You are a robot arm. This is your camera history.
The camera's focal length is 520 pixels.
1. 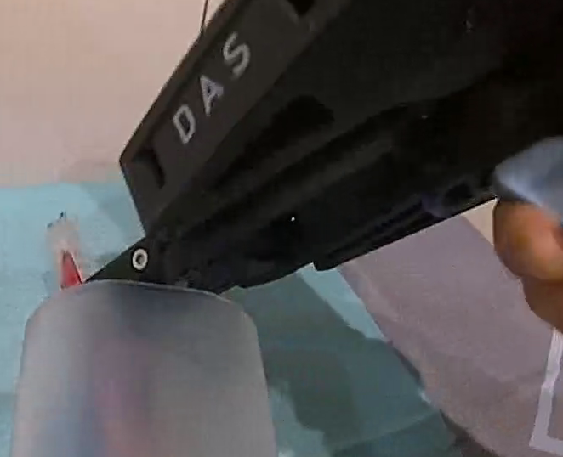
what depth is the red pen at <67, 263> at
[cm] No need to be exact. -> 22 cm.
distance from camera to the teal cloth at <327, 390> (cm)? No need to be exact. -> 21 cm.
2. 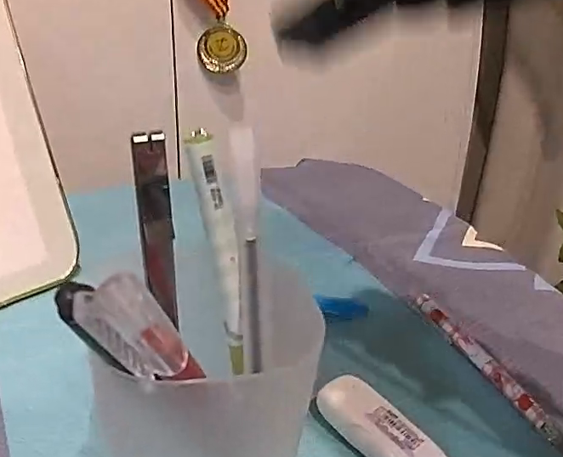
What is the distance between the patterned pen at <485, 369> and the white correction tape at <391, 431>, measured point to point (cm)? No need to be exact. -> 10 cm.
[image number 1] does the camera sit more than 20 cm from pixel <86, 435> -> No.
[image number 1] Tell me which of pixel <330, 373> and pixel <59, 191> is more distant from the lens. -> Pixel <59, 191>.
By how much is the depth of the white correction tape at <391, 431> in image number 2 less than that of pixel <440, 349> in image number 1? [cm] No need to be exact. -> 4 cm.
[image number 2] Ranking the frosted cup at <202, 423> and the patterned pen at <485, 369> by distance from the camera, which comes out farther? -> The patterned pen.
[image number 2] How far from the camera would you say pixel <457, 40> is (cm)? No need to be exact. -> 82 cm.
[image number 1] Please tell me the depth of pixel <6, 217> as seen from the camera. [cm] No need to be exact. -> 24 cm.
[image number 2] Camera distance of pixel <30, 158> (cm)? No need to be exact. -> 31 cm.
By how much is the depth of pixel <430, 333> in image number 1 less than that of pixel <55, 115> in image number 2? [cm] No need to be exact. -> 33 cm.
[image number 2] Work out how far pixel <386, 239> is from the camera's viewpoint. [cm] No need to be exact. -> 42 cm.
